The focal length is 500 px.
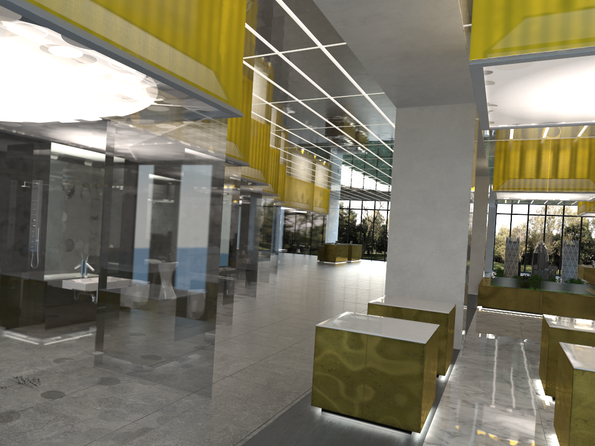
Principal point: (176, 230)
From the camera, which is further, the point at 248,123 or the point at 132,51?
the point at 248,123

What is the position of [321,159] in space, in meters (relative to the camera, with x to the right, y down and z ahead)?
(6.97, -3.42, 23.85)

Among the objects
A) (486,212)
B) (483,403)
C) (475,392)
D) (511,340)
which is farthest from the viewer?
(486,212)

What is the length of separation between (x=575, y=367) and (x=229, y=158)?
24.2ft

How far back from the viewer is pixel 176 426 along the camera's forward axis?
5.74 m

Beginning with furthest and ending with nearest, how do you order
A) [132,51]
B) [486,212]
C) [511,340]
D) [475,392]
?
1. [486,212]
2. [511,340]
3. [475,392]
4. [132,51]

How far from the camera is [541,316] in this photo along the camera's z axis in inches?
659

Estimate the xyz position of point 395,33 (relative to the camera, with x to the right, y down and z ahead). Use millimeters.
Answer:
(3251, -2919, 7337)

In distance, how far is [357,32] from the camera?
7402 millimetres

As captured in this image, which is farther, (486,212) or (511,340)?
(486,212)

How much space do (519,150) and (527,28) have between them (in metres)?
14.6

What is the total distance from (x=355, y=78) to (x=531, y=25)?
6737 mm

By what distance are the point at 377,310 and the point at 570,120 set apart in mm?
4014

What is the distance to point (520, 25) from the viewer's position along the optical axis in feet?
15.7

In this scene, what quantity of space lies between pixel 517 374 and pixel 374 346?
496cm

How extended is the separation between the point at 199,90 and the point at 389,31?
3.46 metres

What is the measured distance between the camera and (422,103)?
435 inches

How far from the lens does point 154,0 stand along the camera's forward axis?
16.5 ft

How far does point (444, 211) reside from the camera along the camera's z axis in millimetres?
10992

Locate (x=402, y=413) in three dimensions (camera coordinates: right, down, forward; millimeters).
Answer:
(2646, 2153, 5825)

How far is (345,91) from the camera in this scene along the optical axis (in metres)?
12.3

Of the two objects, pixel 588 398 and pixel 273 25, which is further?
pixel 273 25

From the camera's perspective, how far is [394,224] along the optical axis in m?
11.5
